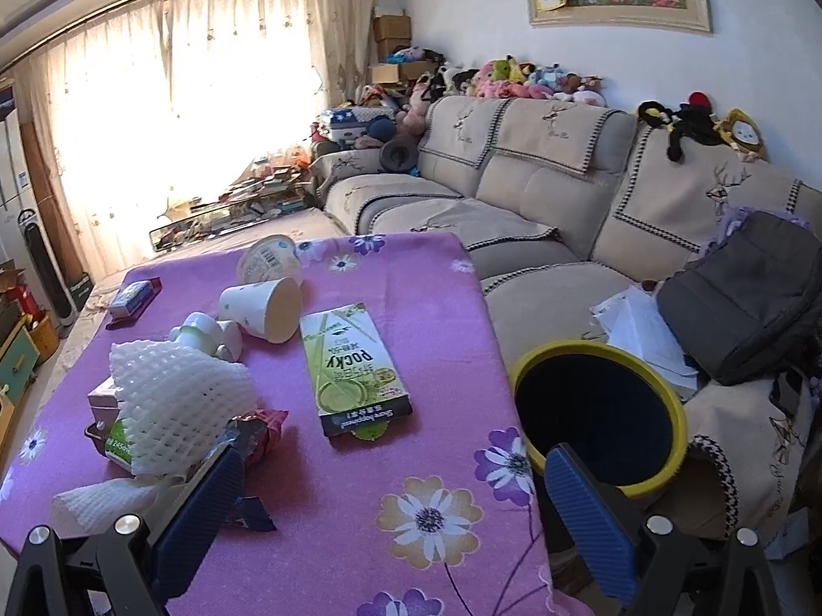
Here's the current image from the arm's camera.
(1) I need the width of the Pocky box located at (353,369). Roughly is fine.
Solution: Approx. 8 centimeters
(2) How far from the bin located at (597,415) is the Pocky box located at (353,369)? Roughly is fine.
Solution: Approx. 37 centimeters
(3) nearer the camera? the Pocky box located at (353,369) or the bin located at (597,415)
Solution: The Pocky box
